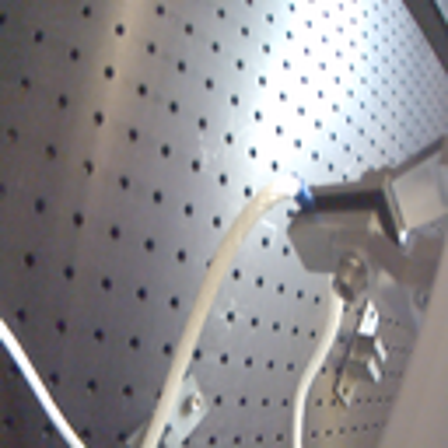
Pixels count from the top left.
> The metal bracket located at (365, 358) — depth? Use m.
0.354m
